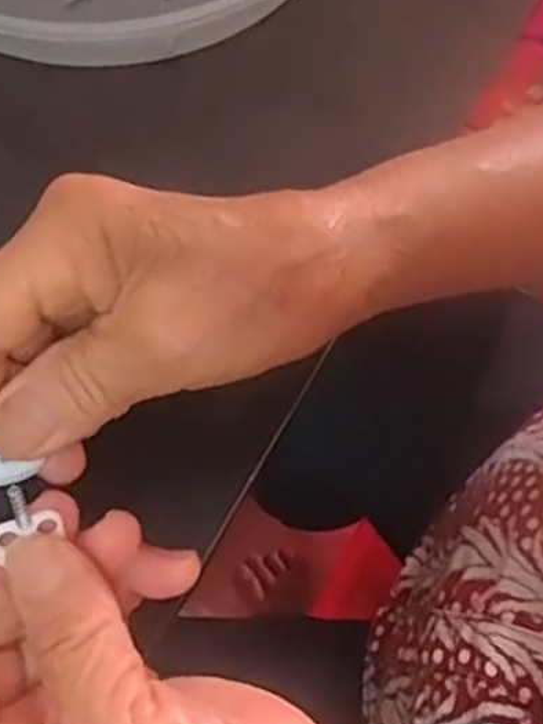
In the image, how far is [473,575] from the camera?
1.161 feet

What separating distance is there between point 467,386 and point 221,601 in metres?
0.492

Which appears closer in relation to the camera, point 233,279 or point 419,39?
point 233,279

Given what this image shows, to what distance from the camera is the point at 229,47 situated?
0.345 metres

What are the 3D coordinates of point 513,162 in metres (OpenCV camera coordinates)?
(0.072, -0.060, 0.260)

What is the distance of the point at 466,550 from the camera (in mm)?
366

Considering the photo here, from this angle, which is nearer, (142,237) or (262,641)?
(142,237)

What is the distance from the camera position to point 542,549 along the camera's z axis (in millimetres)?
329

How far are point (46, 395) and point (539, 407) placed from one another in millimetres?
321

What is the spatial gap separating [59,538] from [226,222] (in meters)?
0.092

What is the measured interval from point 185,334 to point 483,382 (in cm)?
29.8

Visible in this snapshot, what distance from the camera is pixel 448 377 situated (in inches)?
18.86

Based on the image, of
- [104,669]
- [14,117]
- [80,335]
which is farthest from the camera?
[14,117]

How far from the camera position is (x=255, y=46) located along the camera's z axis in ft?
1.134

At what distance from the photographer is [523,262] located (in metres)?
0.279

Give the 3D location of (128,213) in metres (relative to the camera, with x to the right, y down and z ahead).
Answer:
(-0.036, -0.037, 0.217)

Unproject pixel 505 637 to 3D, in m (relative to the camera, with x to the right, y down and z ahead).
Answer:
(0.082, 0.097, 0.319)

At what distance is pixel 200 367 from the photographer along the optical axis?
21.7 cm

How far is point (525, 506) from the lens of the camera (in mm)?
349

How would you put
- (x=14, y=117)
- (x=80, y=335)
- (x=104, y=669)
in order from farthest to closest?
(x=14, y=117) → (x=80, y=335) → (x=104, y=669)

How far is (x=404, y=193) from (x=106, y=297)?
0.286ft

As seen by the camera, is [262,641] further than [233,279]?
Yes
